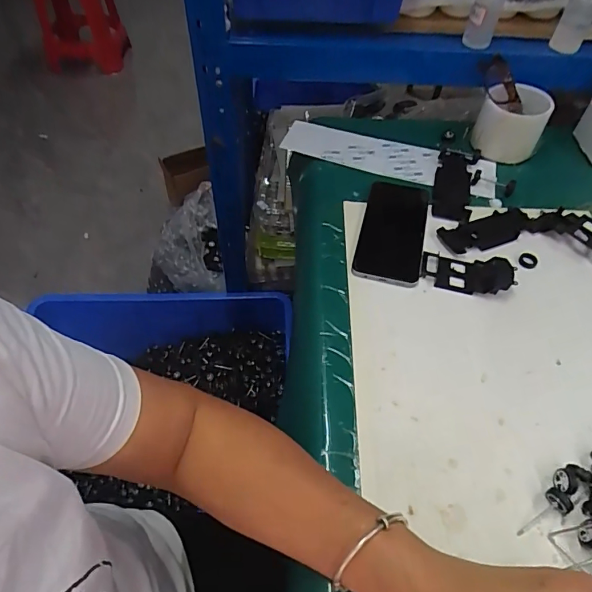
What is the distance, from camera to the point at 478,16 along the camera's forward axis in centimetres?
58.1

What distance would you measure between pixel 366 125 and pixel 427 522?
0.551 meters

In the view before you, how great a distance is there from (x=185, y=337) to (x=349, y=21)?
77.4 cm

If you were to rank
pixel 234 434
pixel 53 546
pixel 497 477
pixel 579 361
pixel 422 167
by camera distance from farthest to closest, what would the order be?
1. pixel 422 167
2. pixel 579 361
3. pixel 497 477
4. pixel 234 434
5. pixel 53 546

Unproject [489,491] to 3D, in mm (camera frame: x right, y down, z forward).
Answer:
(157, 158, 363)

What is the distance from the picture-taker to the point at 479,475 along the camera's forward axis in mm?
370

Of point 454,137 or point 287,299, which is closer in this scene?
point 454,137

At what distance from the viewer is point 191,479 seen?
0.320 meters

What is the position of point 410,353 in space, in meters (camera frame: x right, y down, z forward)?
(0.112, 0.056, 0.436)

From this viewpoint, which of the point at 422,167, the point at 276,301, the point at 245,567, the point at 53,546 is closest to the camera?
the point at 53,546

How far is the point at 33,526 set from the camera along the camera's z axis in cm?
21.3

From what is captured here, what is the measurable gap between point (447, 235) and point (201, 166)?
958 mm

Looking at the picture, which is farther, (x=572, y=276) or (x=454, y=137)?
(x=454, y=137)

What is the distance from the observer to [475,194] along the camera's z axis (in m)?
0.582

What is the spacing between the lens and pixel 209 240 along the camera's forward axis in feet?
4.176

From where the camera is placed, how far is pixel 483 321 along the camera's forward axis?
18.08 inches

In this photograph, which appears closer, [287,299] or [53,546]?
[53,546]

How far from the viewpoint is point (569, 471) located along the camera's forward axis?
0.359m

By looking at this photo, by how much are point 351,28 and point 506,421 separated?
549 millimetres

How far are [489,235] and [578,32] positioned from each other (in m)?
0.309

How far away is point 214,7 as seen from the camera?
54.2cm

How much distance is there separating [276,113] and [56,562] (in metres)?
0.983

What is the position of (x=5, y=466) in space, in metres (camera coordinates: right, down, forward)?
(-0.134, 0.078, 0.206)
